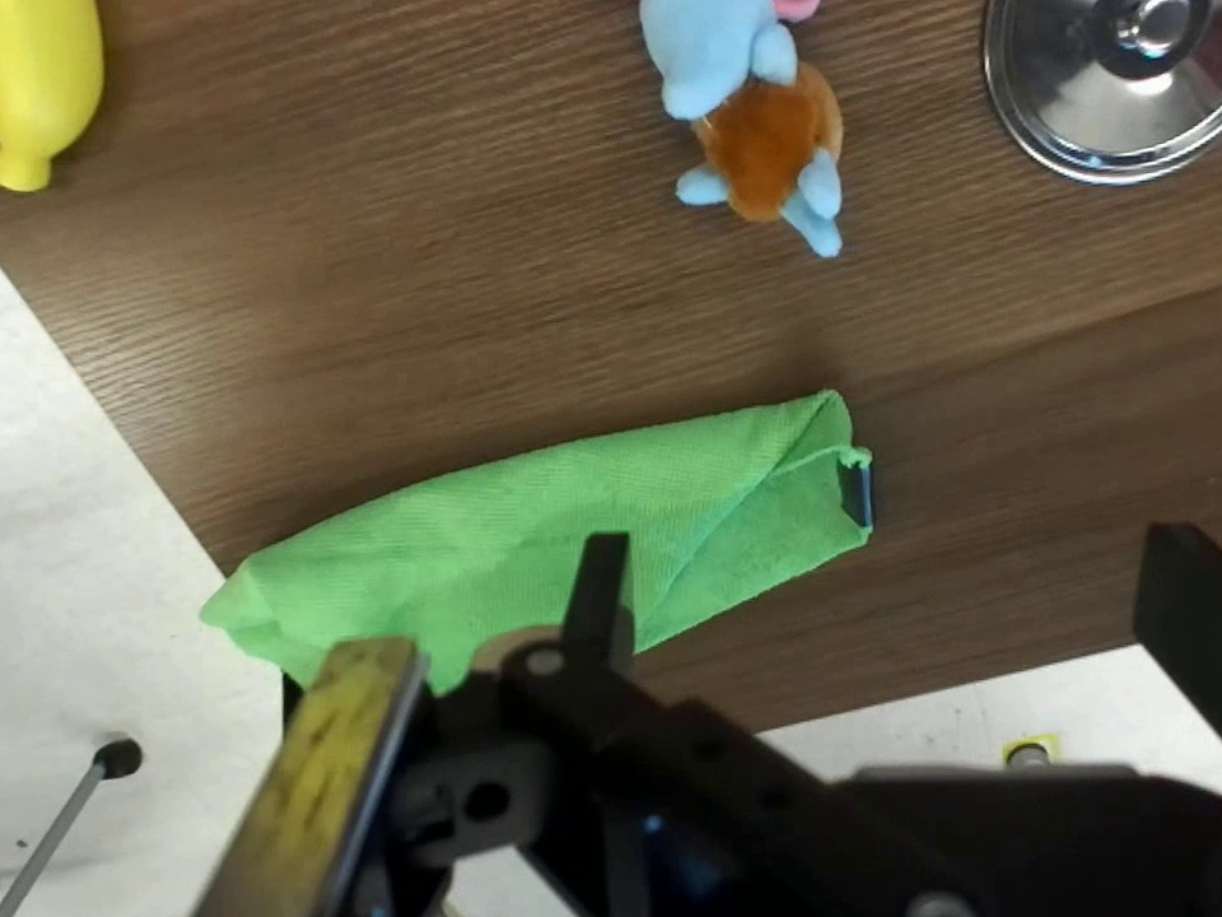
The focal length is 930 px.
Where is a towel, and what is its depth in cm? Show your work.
Location: (516, 521)
Endpoints: (214, 627), (870, 492)
Size in pixels = sqrt((870 - 214)^2 + (627 - 492)^2) = 670 px
True size: about 26.9 cm
Distance = focal length * true size / size in pixels = 930 * 26.9 / 670 = 37.3 cm
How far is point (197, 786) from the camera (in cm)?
145.9
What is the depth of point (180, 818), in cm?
149.9
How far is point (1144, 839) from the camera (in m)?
0.087
